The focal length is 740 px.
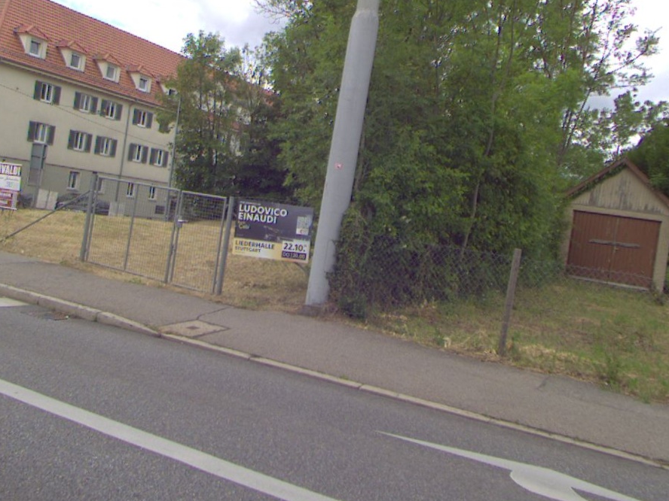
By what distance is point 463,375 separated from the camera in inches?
325

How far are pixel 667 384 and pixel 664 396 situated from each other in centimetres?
43

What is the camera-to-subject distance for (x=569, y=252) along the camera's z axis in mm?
23713

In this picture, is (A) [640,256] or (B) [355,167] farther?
(A) [640,256]

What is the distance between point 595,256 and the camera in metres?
23.6

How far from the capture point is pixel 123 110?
59.0m

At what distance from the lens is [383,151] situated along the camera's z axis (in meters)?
12.0

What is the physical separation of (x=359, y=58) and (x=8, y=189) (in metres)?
7.72

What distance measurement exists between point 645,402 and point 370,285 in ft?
13.7

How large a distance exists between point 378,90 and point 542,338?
4.85m

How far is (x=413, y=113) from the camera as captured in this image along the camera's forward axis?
1267 cm

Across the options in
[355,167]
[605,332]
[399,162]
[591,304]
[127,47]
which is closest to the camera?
[355,167]

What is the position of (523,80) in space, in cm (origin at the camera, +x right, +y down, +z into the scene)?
(404, -354, 1624)

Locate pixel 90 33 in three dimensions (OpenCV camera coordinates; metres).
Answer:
(-20.09, -17.17, 58.91)

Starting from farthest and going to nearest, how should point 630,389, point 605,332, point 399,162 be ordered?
point 605,332, point 399,162, point 630,389

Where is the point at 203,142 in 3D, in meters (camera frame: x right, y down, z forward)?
(-8.09, -6.42, 45.17)

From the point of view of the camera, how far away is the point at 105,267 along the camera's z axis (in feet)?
42.3

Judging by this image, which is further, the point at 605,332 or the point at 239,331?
the point at 605,332

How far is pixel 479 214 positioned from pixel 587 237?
11032 millimetres

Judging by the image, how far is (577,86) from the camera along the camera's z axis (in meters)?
19.4

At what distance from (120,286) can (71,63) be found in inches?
1882

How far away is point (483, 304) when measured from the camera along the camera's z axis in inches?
541
